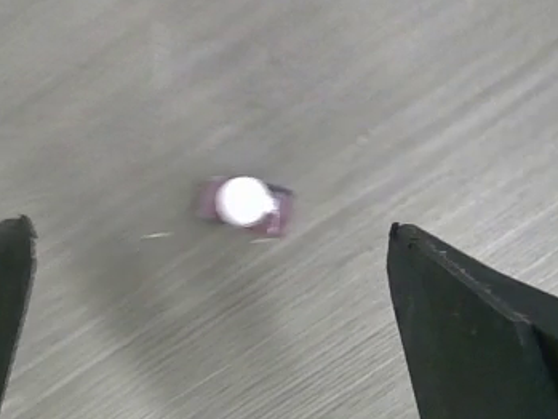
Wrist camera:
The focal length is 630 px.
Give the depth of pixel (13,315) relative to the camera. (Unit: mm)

Approximately 134 mm

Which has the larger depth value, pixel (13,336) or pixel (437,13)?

Pixel (437,13)

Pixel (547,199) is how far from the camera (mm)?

Approximately 270 mm

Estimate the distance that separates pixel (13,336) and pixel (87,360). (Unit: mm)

Approximately 128 mm

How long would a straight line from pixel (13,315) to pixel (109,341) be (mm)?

Approximately 128 mm

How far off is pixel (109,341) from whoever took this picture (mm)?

Approximately 258 mm

